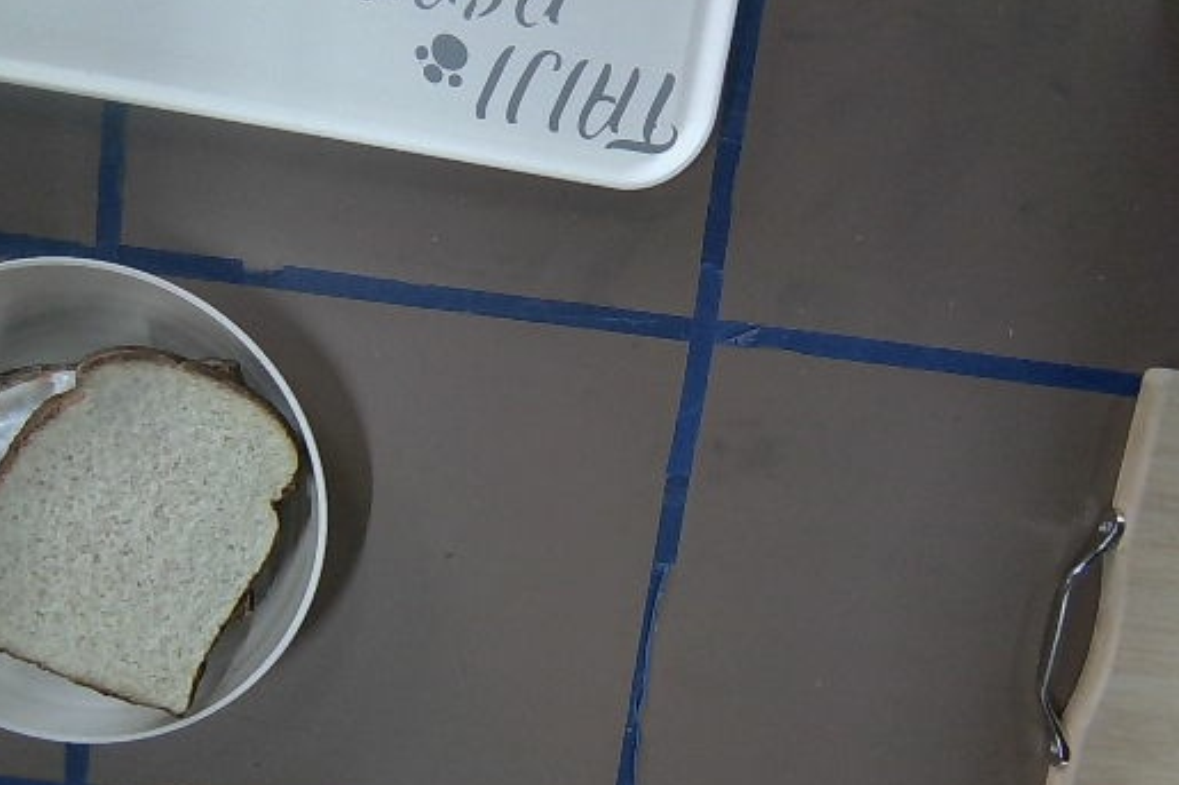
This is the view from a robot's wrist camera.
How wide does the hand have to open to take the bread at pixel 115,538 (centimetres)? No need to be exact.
About 10 cm
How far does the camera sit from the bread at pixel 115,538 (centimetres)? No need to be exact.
About 41 cm
